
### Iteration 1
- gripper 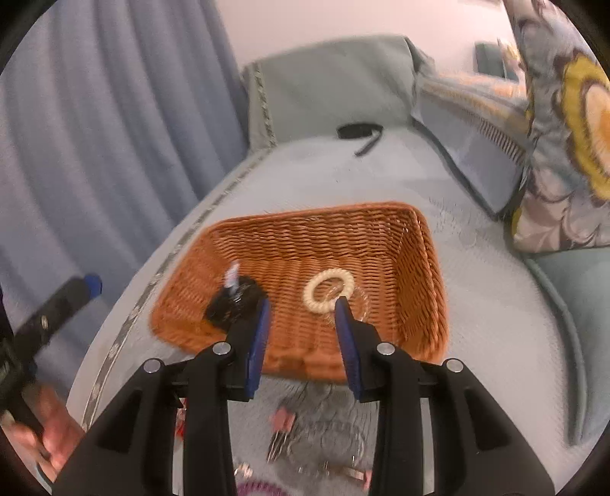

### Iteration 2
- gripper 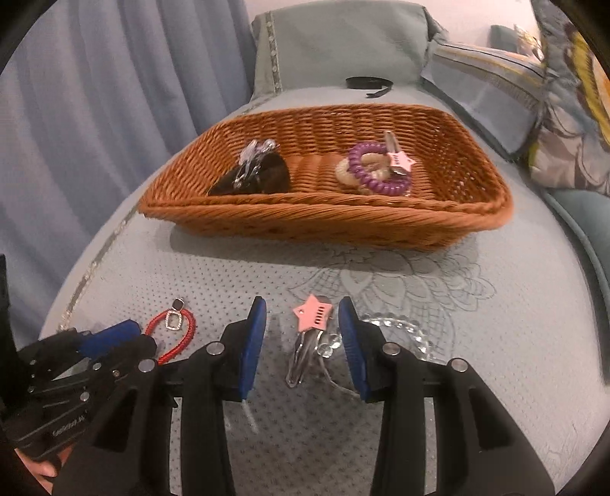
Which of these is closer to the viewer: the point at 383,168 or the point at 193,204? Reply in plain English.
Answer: I'd say the point at 193,204.
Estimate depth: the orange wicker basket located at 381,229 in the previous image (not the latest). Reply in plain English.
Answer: That's 26.8 cm.
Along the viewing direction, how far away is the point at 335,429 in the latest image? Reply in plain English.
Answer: About 9.5 cm.
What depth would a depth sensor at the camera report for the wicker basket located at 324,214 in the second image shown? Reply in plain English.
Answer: 11.7 cm.
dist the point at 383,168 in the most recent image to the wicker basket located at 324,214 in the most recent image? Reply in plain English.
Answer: roughly 9.1 cm
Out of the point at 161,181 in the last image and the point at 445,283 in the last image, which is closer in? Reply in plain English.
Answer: The point at 445,283 in the last image is nearer the lens.
